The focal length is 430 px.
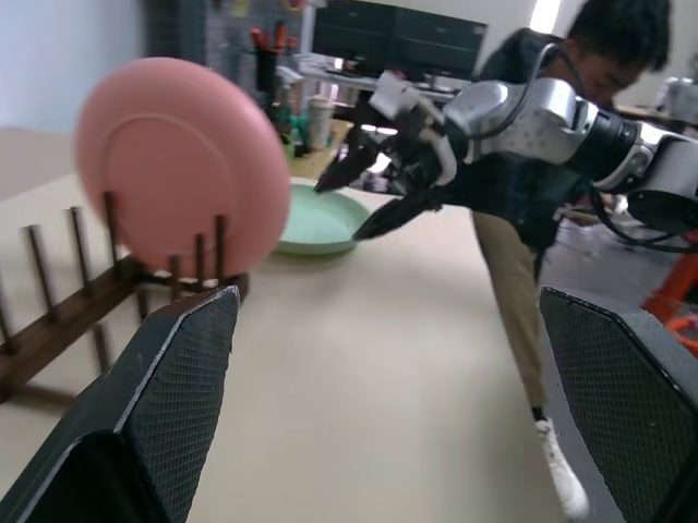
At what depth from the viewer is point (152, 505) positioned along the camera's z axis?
61 millimetres

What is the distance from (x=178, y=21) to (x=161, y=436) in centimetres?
109.4

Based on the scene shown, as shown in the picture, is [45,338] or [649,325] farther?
[45,338]

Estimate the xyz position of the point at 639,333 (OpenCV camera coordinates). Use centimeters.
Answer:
(4.9, 1.2, 7.1)

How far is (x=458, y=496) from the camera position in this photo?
0.861 feet

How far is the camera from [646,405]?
66 millimetres

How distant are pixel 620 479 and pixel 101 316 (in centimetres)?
36.6

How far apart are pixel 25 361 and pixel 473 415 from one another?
31.6 centimetres

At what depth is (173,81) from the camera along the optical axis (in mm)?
296

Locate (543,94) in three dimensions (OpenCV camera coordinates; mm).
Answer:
(176, -154, 387)

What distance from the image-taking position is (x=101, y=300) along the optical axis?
34.3 centimetres

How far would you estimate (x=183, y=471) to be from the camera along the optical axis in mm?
70

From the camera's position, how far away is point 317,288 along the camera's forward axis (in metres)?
0.440

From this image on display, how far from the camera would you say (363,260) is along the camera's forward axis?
507mm

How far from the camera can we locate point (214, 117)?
0.305 meters

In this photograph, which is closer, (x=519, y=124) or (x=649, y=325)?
(x=649, y=325)

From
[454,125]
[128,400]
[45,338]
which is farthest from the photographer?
[454,125]

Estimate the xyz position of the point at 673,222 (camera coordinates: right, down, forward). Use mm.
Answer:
(302, -38, 396)

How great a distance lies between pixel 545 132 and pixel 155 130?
335mm

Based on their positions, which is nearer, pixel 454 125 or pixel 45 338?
pixel 45 338

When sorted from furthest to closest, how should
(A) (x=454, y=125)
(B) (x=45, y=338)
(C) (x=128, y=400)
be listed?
(A) (x=454, y=125)
(B) (x=45, y=338)
(C) (x=128, y=400)

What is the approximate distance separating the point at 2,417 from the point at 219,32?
93.7 centimetres

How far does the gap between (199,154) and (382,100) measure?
15.8cm
